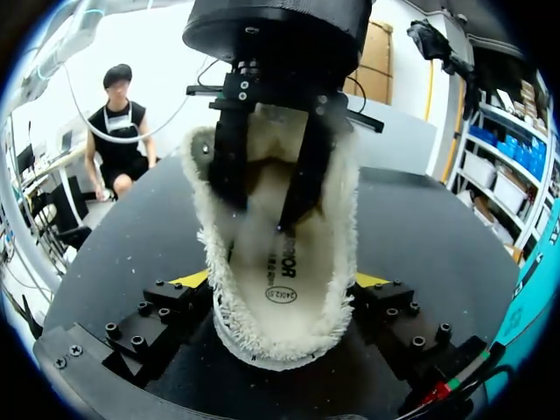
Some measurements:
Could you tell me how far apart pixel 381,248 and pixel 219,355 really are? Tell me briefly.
Close to 161 millimeters.
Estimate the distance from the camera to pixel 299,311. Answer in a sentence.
Its depth is about 84 millimeters.
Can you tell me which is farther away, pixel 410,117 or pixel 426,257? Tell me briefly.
Pixel 410,117, I'd say.
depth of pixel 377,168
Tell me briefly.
365 millimeters or so.
